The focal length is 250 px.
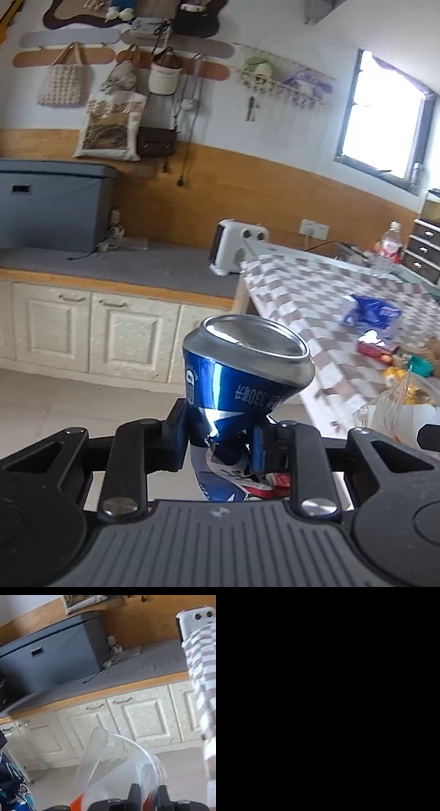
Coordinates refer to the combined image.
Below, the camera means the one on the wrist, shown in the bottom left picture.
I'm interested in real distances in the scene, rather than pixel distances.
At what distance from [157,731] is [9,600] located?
5.057ft

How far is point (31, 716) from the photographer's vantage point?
154.2 cm

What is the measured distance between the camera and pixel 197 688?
1.594 feet

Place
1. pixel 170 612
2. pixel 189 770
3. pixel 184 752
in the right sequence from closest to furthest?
pixel 189 770
pixel 184 752
pixel 170 612

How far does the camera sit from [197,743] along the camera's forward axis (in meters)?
1.367

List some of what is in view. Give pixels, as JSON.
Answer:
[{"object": "clear plastic bag", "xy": [118, 764]}]

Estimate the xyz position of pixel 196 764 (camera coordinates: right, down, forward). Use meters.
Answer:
(0.480, 0.336, 1.266)

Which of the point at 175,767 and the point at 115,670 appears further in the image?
the point at 115,670

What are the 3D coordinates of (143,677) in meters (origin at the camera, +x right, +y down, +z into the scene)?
(0.176, -0.127, 1.230)

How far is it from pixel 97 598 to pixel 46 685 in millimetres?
661

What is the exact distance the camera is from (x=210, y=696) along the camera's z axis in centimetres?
41.7

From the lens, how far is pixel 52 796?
4.866ft

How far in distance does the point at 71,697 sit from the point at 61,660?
11.69 inches

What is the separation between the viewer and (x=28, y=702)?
1568 millimetres

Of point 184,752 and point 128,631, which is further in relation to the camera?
point 128,631

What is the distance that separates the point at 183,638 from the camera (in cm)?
127.9

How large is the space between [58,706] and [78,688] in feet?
0.509

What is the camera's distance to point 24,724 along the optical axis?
159.0cm
